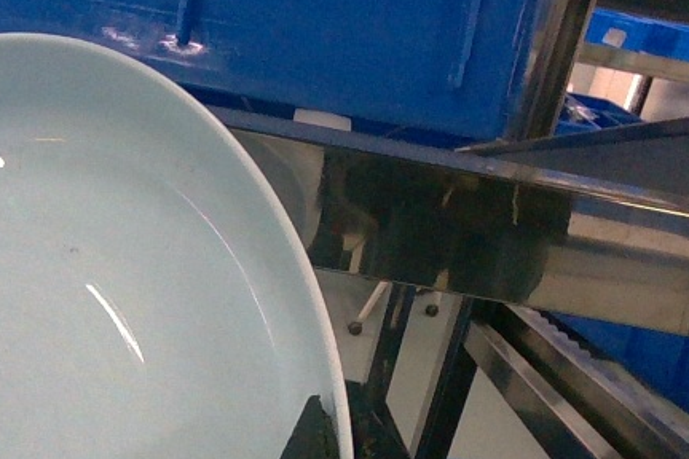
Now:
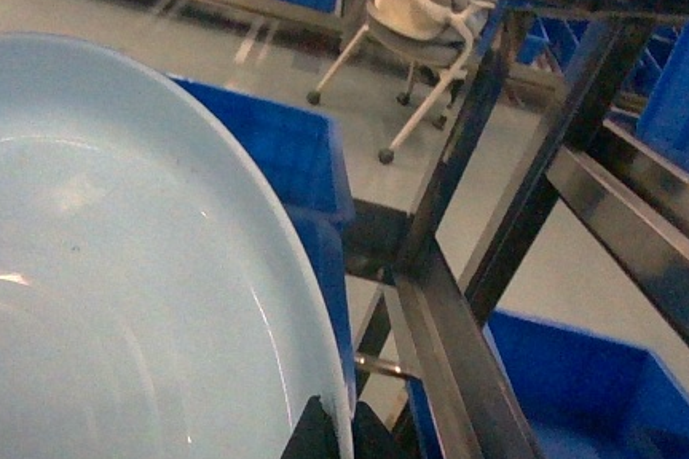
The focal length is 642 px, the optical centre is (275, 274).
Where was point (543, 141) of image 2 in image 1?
[457, 315]
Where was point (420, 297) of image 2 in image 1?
hidden
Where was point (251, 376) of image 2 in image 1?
moved
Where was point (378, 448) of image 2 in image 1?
on the gripper
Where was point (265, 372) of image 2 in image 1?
moved
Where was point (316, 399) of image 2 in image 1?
on the gripper
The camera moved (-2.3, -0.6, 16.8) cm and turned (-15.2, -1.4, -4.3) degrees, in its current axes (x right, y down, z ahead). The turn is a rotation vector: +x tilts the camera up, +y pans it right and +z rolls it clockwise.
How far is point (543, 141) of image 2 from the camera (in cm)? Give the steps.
Same point in image 1: (457, 315)
Lens distortion: small
Corrected for the turn = (457, 315) rotated by (15.2, 1.4, 4.3) degrees = (480, 157)
Shift in x = 480 − 543 = -63 px
Pixels from centre = 480 − 275 = 205 px
Depth = (focal length × move right − pixels from centre × move ahead) ÷ shift = (642 × (-2.3) − 205 × 16.8) ÷ (-63) = (-1476.6 − 3444) ÷ (-63) = -4920.6 ÷ (-63) = 78.1 cm
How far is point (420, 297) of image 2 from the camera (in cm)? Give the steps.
Same point in image 1: hidden, so can't triangulate
Depth by eye ≈ 84.2 cm
